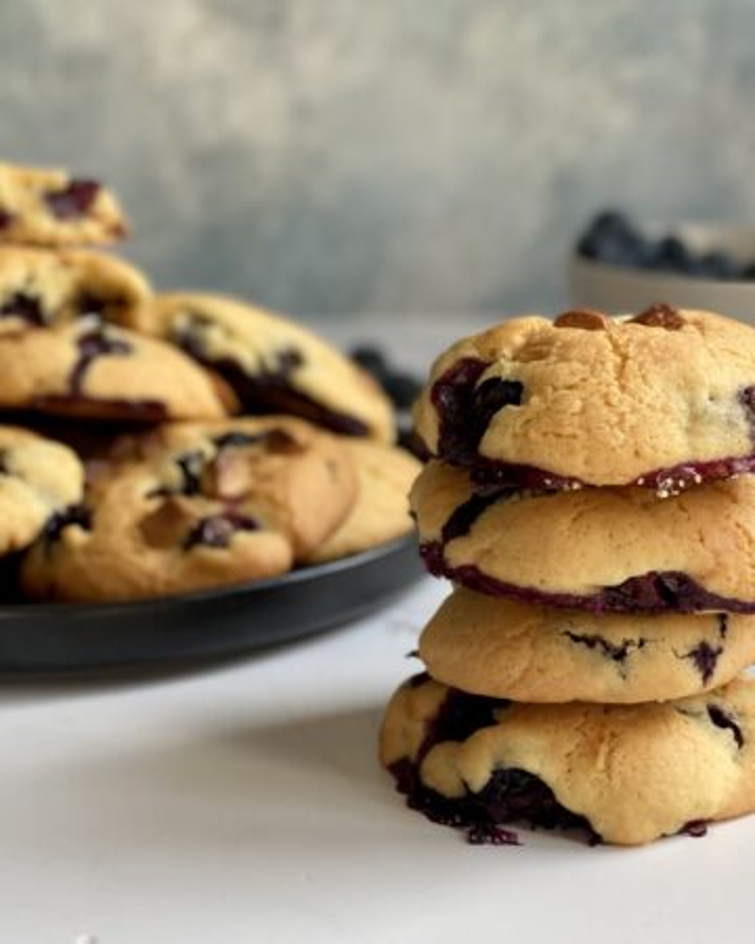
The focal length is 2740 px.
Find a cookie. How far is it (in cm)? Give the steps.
Location: (198, 515)
Endpoints: (22, 577), (349, 464)
Apparent size = √((349 - 22)² + (577 - 464)²) = 346 px
Actual size ≈ 7.6 cm
Distance = focal length · actual size / apparent size = 2740 · 7.6 / 346 = 60.2 cm
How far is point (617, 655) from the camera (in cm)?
49.2
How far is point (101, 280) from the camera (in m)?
0.661
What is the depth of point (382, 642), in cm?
60.5
